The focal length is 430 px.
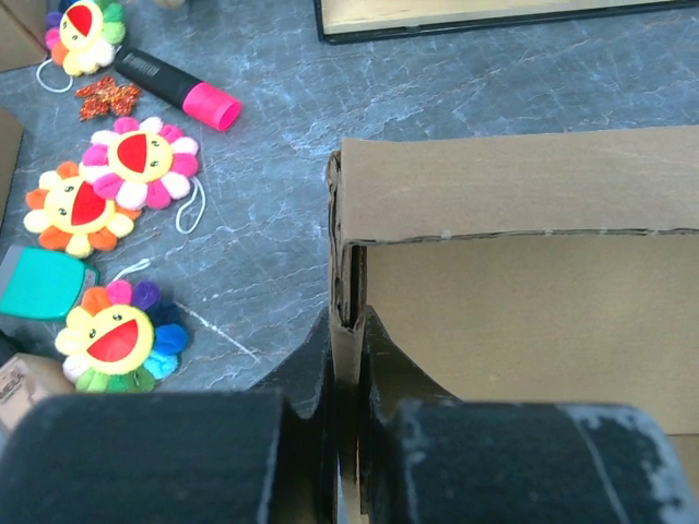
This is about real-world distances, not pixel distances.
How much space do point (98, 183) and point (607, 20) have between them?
383 mm

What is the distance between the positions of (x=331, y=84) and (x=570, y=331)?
0.777 ft

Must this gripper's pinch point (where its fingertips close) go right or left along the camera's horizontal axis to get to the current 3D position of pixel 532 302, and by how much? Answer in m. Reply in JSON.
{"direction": "right", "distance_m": 0.071}

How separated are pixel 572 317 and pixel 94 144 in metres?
0.296

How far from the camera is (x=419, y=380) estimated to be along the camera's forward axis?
0.290ft

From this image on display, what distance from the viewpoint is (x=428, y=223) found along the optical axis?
0.082 meters

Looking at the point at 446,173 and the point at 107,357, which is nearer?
the point at 446,173

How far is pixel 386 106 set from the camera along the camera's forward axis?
30.6cm

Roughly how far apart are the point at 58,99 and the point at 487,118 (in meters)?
0.319

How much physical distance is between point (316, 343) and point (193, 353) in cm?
17.5

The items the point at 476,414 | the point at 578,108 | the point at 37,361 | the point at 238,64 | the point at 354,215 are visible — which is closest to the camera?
the point at 476,414

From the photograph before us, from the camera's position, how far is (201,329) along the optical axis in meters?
0.262

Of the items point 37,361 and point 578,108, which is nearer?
point 37,361

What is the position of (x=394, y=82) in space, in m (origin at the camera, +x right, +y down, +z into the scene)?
(0.029, -0.133, 0.312)

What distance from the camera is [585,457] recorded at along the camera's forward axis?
3.2cm

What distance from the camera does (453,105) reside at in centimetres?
30.4

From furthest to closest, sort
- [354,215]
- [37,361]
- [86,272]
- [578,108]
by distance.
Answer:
[578,108] → [86,272] → [37,361] → [354,215]

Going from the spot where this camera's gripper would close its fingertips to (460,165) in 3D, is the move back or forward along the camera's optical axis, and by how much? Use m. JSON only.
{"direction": "back", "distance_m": 0.051}

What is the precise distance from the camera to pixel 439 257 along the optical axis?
160 mm

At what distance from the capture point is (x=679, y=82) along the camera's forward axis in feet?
0.993

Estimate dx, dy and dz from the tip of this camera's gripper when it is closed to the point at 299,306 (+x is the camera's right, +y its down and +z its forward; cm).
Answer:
(-3.3, 0.8, 11.5)

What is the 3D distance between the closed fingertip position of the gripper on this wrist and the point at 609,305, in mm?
106

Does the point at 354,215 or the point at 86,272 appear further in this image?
the point at 86,272

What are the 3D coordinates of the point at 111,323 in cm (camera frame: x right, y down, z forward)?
(-14.1, 3.5, 24.5)

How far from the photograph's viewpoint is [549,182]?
0.090 meters

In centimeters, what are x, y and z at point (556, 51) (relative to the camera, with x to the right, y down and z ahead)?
(14.9, -15.8, 31.5)

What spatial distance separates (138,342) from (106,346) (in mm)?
17
